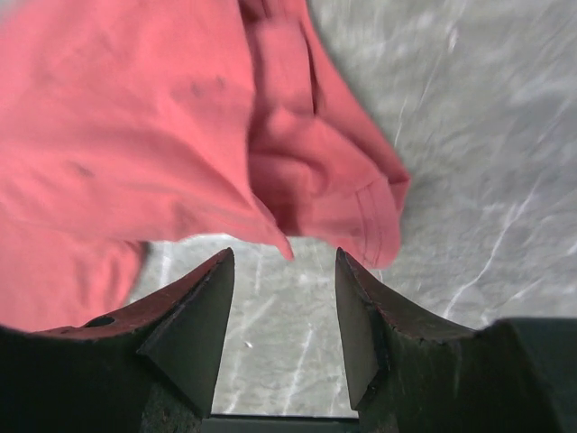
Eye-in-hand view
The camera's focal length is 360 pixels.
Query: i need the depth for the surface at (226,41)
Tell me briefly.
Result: The surface at (226,41) sits about 0.192 m away.
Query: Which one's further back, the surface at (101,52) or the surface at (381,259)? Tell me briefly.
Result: The surface at (101,52), it's more distant.
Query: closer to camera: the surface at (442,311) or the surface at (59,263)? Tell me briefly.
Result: It's the surface at (442,311).
